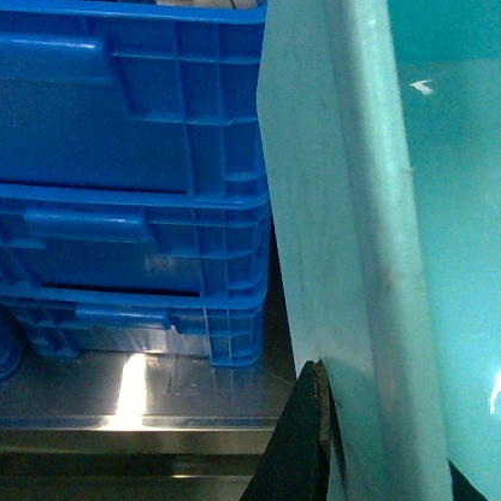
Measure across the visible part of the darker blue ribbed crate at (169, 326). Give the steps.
Physical size ≈ 29.3 cm
Opposite edges: (19, 320), (263, 331)
Size in pixels = √((263 − 19)² + (331 − 320)²) = 244 px
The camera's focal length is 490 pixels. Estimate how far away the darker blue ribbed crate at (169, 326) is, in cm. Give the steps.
Depth = focal length × physical size / size in pixels = 490 × 29.3 / 244 = 58.8 cm
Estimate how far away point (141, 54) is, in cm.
29.4
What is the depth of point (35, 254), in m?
0.477
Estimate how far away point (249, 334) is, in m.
0.598
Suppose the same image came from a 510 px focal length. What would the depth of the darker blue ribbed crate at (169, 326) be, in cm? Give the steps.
Depth = focal length × physical size / size in pixels = 510 × 29.3 / 244 = 61.2 cm
